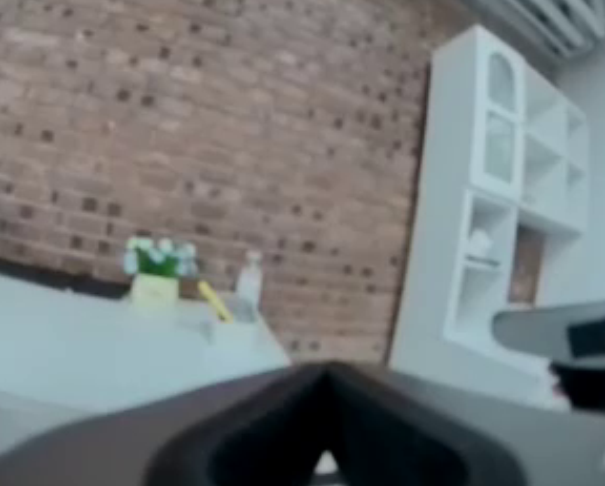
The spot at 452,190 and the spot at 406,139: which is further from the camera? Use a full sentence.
Seen from the camera, of the spot at 452,190 and the spot at 406,139 the further one is the spot at 406,139.
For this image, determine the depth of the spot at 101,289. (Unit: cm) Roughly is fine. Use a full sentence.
The spot at 101,289 appears at a camera distance of 76 centimeters.
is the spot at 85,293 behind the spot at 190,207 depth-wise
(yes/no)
no
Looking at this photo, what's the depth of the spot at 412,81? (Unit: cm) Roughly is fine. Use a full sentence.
By my estimate, the spot at 412,81 is 119 centimeters from the camera.
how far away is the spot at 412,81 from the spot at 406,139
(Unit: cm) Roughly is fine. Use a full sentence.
The vector from the spot at 406,139 to the spot at 412,81 has a length of 27 centimeters.
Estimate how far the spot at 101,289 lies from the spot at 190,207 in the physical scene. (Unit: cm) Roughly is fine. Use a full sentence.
The distance of the spot at 190,207 from the spot at 101,289 is about 34 centimeters.
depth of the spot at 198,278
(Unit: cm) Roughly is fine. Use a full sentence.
Measured from the camera, the spot at 198,278 is 96 centimeters away.
